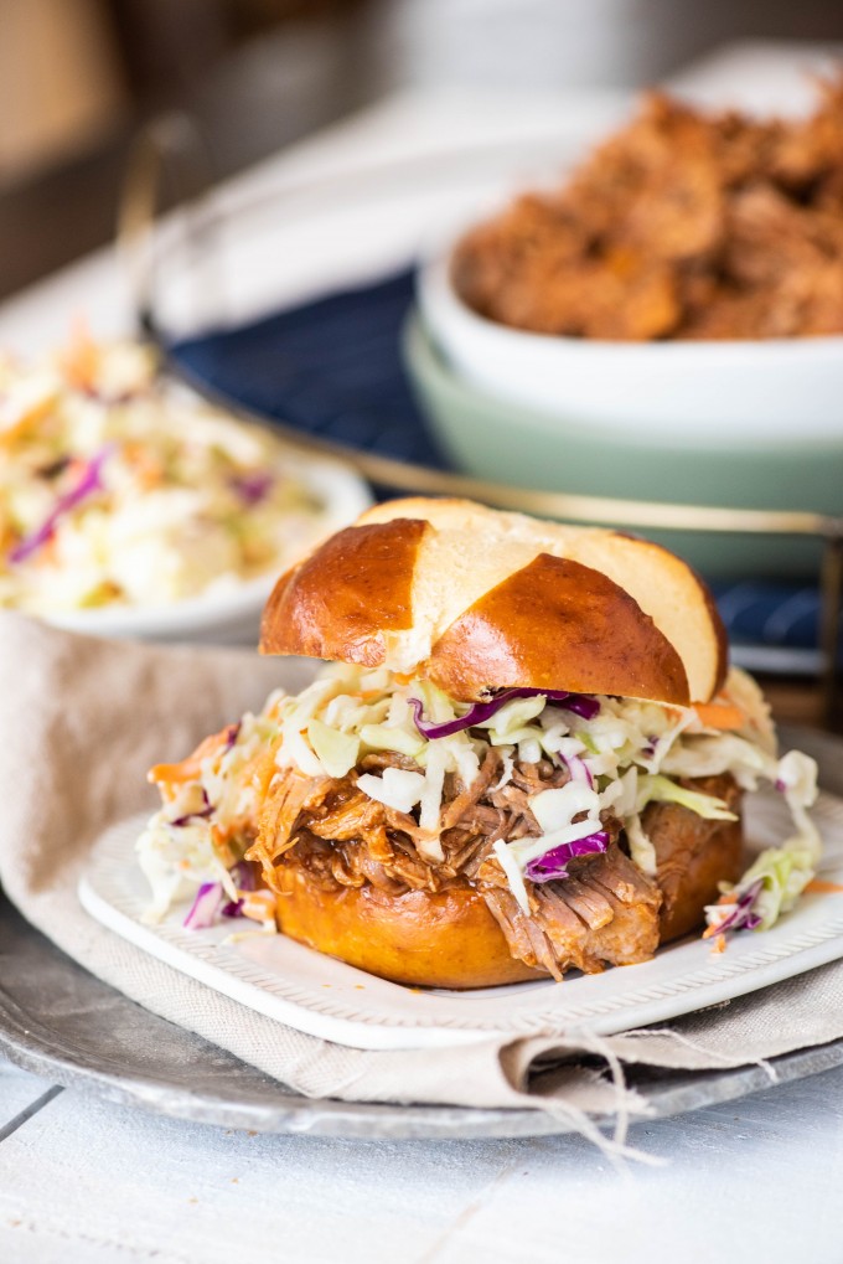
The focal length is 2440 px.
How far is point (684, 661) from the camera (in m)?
0.553
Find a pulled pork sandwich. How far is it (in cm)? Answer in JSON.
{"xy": [489, 757], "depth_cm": 54.1}
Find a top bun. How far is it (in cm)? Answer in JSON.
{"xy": [503, 604], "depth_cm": 53.3}
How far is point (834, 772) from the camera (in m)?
0.614
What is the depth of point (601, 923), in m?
0.524
